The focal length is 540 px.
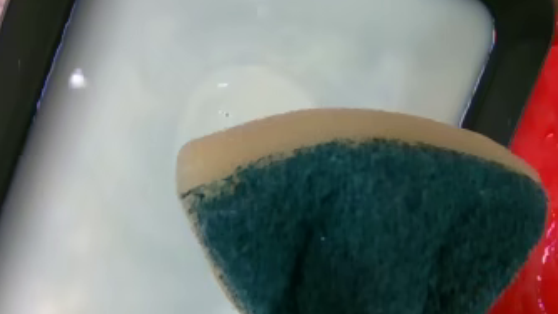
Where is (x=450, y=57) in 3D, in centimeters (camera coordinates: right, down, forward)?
(7.9, -4.6, 24.3)

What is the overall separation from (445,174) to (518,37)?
0.18 metres

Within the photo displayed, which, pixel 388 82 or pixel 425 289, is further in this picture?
pixel 388 82

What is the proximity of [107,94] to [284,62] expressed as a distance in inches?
2.90

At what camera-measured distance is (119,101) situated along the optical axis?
23.7cm

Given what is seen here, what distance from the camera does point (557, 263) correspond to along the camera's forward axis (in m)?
0.26

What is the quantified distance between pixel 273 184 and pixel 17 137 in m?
0.18

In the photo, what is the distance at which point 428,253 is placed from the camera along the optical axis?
3.06 inches

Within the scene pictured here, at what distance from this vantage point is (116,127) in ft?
0.78

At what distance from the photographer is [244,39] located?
0.783 ft

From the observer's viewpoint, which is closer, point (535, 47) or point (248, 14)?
point (535, 47)

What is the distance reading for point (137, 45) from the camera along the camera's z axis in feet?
0.77

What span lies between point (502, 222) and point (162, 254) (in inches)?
7.41

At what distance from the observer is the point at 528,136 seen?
25.1 cm

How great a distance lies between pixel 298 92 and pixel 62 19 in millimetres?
96

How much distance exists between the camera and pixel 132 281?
24.4 centimetres

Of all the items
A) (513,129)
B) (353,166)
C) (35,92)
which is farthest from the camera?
(35,92)

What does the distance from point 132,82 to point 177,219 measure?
0.06m

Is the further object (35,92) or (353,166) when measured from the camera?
(35,92)

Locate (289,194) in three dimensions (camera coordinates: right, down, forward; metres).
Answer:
(0.002, 0.005, 0.076)

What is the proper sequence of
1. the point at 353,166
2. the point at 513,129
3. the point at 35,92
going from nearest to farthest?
1. the point at 353,166
2. the point at 513,129
3. the point at 35,92

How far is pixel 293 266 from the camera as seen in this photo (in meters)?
0.08

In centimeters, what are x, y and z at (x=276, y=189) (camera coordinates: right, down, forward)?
(0.0, 0.5, 7.6)
